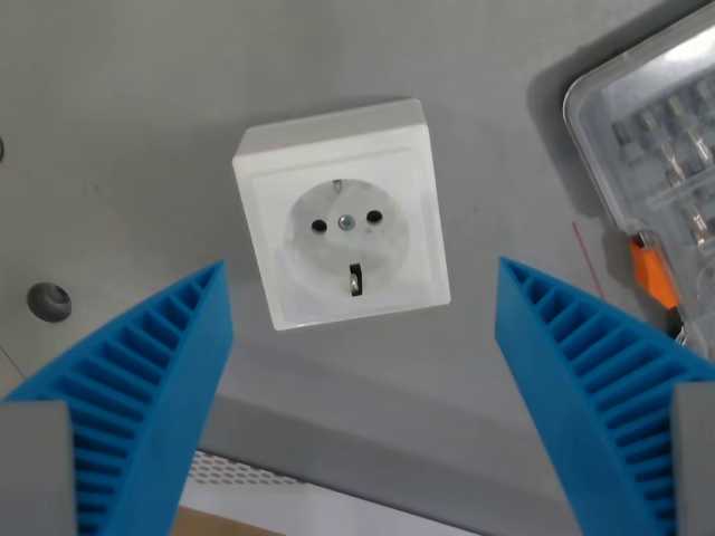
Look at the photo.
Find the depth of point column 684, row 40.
0.222 m.
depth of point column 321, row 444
0.300 m.
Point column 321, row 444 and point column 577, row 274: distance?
0.131 m.
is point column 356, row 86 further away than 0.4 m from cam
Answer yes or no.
No.
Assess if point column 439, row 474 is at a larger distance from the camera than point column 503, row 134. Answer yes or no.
Yes.
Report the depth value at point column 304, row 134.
0.215 m.
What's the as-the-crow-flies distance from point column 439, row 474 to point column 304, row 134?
0.171 m.
